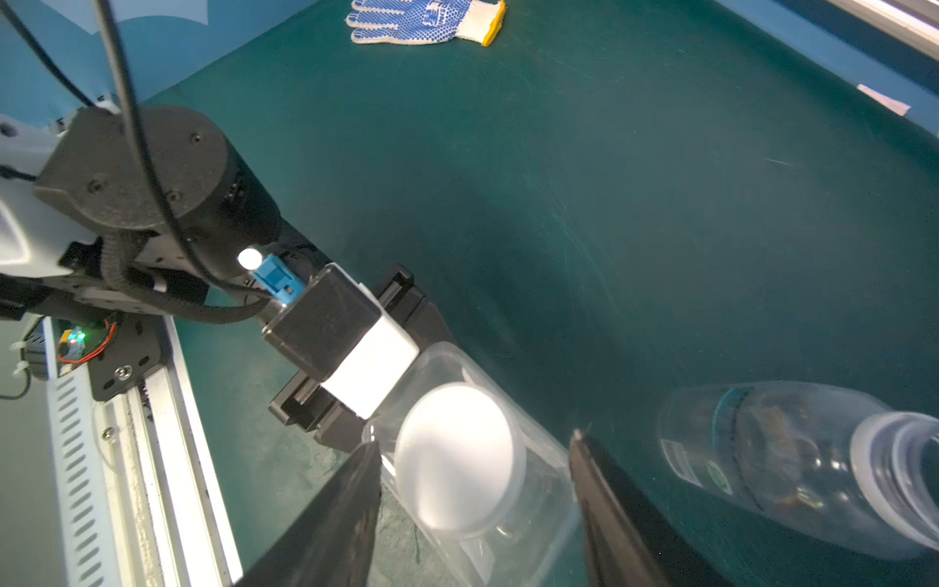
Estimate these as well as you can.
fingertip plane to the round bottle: 3 centimeters.
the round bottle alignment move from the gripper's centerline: 14 centimeters right and 5 centimeters down.
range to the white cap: 9 centimeters.
